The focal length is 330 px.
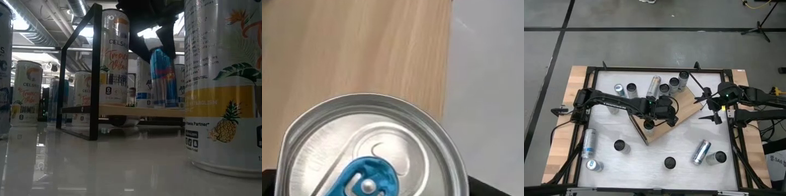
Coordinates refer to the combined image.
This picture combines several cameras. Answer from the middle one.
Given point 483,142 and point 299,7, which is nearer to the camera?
point 299,7

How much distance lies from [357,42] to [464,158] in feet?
0.45

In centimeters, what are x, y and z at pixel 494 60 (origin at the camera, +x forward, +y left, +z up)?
(35.4, -9.7, 3.6)

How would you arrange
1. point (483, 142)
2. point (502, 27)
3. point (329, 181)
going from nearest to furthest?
point (329, 181) → point (483, 142) → point (502, 27)

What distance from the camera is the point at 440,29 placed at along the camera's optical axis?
0.973 feet

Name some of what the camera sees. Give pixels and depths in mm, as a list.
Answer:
- blue-tabbed can [370,193]: 84 mm

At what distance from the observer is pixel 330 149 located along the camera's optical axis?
0.292 ft

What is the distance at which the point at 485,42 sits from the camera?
14.20 inches

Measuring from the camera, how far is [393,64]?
10.70 inches

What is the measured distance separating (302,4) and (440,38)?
12.0 centimetres

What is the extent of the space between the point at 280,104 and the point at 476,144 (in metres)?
0.18

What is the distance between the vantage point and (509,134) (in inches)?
12.67

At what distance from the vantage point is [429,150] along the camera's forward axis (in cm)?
9.3

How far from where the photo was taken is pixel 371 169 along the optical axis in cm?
8.7

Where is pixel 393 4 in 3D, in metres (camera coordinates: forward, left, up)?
(0.295, 0.001, 0.080)

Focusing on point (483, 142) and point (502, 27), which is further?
point (502, 27)

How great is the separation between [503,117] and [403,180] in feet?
0.84

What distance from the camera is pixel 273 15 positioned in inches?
10.19
